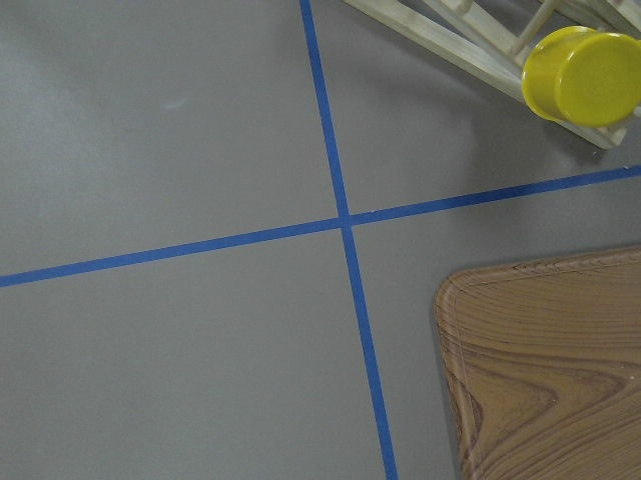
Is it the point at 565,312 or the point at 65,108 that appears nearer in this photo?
the point at 565,312

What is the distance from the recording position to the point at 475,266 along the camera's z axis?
42.0cm

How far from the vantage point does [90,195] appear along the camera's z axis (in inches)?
17.30

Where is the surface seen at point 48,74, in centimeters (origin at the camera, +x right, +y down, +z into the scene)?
(-26.8, -16.5, 45.6)

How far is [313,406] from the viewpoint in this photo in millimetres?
410

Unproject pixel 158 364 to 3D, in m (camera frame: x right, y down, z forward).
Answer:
(-0.146, 0.111, 0.418)

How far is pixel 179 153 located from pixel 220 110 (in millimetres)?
57

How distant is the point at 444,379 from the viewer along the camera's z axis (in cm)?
40.9

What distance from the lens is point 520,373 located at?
39.2 cm

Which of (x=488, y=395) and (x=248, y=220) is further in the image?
(x=248, y=220)

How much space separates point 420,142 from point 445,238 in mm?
93

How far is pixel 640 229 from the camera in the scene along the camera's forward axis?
16.52 inches

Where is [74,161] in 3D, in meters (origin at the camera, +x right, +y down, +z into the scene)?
(-0.235, -0.077, 0.444)

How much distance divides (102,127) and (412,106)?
29.7 centimetres

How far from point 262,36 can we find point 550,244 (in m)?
0.335

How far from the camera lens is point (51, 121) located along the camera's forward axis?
45.0cm

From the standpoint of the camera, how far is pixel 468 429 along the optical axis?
15.29 inches

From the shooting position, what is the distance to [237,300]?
0.423m

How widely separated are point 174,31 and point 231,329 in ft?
0.972

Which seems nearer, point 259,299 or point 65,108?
point 259,299

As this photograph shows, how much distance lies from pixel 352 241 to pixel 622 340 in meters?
0.245
